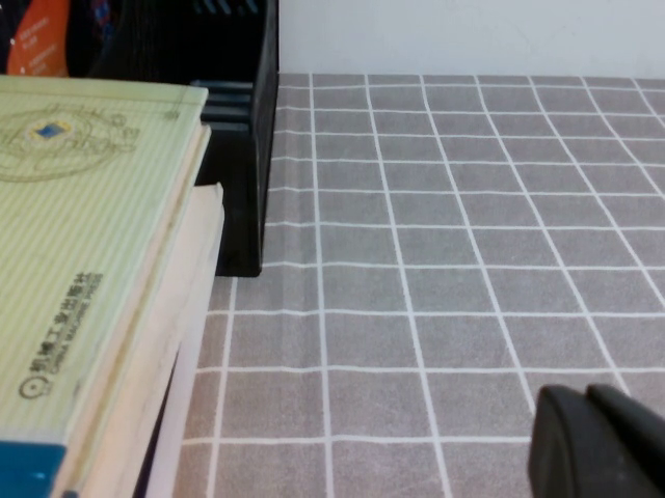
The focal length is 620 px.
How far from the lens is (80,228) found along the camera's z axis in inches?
7.63

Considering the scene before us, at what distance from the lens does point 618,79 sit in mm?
590

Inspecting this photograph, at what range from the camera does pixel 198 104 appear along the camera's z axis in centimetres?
25.9

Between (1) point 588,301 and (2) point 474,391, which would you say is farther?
(1) point 588,301

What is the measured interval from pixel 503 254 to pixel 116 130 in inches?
9.54

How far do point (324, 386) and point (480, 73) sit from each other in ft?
1.27

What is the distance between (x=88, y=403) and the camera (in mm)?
150

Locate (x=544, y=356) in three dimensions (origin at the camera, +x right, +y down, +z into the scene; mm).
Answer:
(114, 51, 323)

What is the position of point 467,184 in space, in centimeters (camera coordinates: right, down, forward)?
(10.1, -5.2, 44.1)

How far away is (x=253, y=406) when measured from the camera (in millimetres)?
287

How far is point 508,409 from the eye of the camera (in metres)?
0.30

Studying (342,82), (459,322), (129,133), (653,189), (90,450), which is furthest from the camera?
(342,82)

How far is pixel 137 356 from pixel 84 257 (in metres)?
0.03

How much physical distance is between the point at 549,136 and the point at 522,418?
28.2 cm

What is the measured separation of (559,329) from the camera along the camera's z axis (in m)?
0.34

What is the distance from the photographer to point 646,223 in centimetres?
41.9

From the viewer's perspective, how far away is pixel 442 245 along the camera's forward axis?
387mm

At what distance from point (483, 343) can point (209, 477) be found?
15.4cm

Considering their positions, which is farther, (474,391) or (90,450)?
(474,391)

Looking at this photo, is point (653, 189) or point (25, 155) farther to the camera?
point (653, 189)

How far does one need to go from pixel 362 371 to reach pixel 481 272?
0.11 metres

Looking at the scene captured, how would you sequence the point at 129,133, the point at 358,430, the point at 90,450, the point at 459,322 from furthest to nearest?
the point at 459,322 → the point at 358,430 → the point at 129,133 → the point at 90,450

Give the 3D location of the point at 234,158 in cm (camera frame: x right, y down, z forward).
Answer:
(-4.3, -4.8, 30.1)
